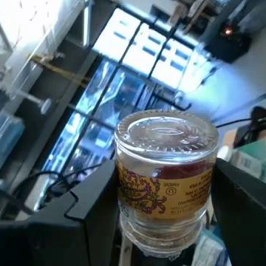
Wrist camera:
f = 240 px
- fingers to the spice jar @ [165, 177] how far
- Around 2.4 centimeters.
